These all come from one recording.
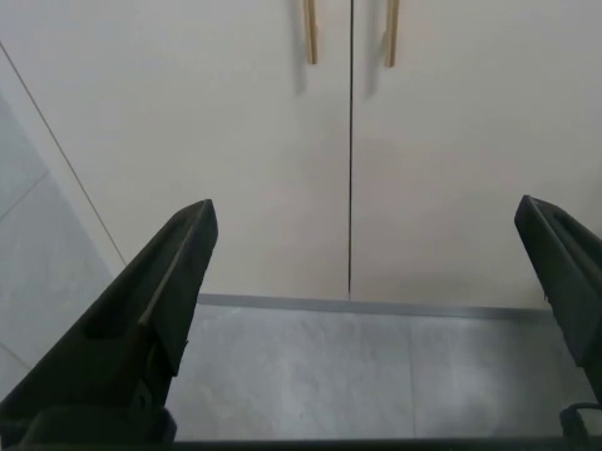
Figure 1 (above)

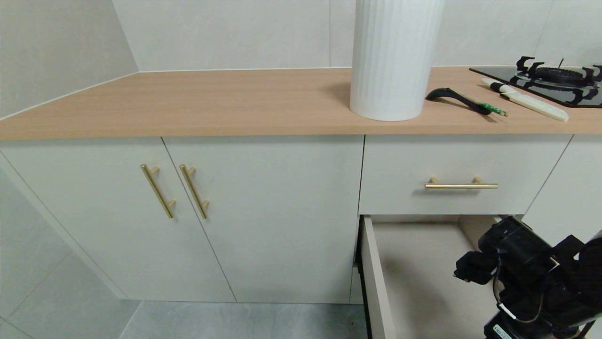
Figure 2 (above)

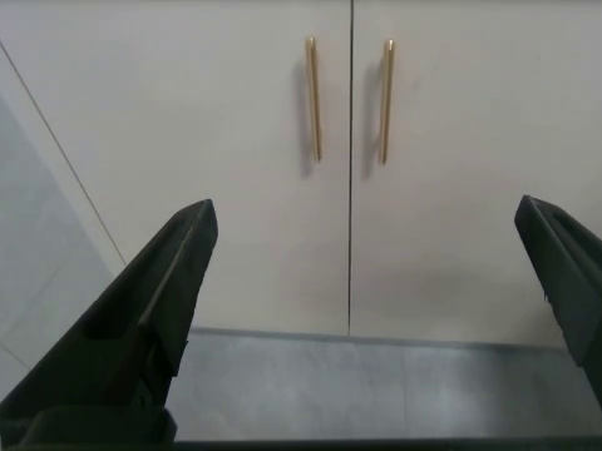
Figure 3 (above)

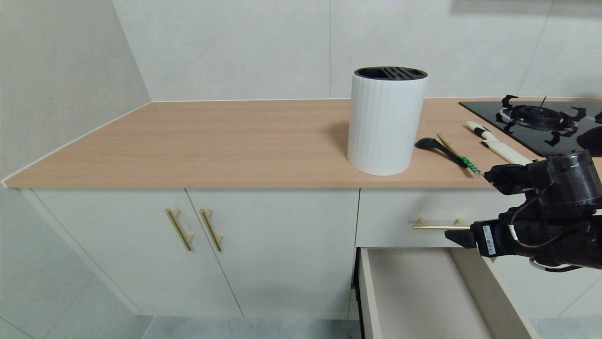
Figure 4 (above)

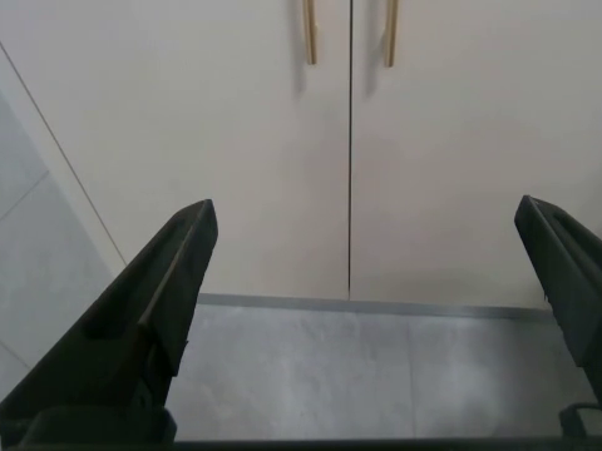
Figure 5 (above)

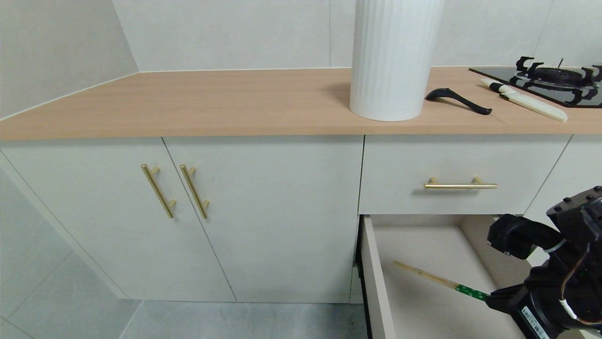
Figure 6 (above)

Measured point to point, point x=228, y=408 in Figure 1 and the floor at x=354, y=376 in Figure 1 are 227 millimetres apart.
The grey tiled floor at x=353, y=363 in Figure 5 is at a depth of 740 millimetres.
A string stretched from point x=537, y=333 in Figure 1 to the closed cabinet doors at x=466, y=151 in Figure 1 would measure 472 millimetres.
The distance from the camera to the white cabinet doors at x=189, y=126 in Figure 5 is 515 millimetres.
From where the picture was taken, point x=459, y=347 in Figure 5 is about 739 millimetres away.
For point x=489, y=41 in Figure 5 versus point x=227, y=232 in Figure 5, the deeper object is point x=227, y=232 in Figure 5.
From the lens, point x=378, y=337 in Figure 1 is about 767 millimetres away.
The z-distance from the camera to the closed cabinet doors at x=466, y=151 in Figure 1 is 487 millimetres.
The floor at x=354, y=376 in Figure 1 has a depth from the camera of 724 millimetres.
